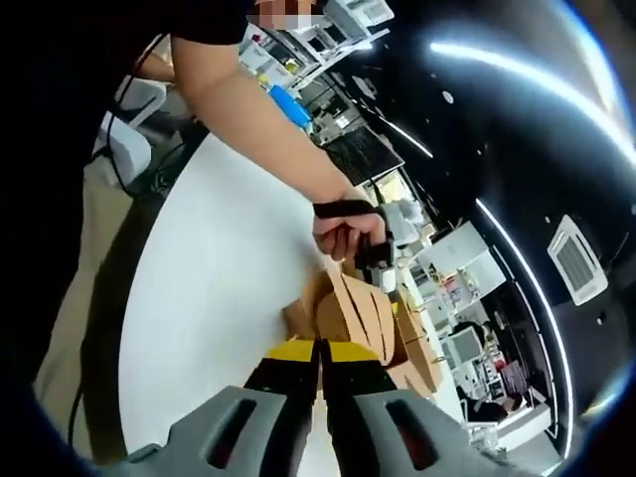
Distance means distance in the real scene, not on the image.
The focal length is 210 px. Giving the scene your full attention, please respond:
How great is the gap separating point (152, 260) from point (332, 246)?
9.32 inches

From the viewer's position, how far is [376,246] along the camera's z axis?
27.5 cm

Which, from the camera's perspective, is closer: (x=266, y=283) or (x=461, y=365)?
(x=266, y=283)

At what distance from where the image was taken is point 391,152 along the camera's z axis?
0.684 metres

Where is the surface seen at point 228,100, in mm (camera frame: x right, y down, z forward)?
(-111, -166, 192)

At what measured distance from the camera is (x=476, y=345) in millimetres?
1726

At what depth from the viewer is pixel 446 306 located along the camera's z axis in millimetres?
2860

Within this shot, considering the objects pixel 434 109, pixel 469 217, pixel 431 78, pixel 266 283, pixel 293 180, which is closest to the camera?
pixel 266 283

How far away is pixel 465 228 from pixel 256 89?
527.3 centimetres

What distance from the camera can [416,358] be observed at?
26.1 centimetres

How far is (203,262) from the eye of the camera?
16.6 cm

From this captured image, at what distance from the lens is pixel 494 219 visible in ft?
9.681

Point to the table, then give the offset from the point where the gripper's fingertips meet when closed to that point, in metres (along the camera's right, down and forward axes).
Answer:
(219, 268), offset (-0.106, -0.029, 0.050)

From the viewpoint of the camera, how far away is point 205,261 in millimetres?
168

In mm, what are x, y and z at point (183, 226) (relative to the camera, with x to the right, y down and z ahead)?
(-128, -13, 165)

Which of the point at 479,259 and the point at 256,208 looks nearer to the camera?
the point at 256,208

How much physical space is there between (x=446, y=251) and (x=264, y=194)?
16.007 feet

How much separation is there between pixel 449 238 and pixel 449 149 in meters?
2.064
